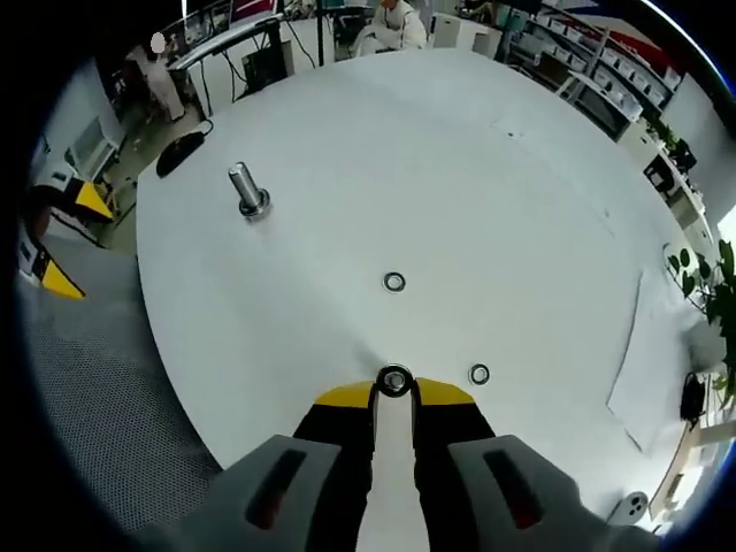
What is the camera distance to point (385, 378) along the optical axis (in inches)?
4.99

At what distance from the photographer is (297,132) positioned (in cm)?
30.3

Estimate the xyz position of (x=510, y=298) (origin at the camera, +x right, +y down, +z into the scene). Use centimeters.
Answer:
(12.1, 2.3, 21.4)

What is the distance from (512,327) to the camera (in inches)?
7.97

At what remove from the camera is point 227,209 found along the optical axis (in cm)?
24.2

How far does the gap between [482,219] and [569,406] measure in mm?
230

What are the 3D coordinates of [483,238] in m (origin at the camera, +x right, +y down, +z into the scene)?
(0.104, -0.038, 0.239)

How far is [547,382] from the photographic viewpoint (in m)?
0.181

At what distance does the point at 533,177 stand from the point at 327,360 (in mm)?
356

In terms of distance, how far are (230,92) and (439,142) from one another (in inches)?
22.08

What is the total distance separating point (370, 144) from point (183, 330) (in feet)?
1.045

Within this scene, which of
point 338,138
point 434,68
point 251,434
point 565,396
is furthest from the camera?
point 434,68

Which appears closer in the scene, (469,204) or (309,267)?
(309,267)

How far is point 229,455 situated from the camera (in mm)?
139

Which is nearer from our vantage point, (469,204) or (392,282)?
(392,282)

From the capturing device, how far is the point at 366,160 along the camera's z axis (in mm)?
277

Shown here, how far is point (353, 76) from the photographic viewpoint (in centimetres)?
40.4

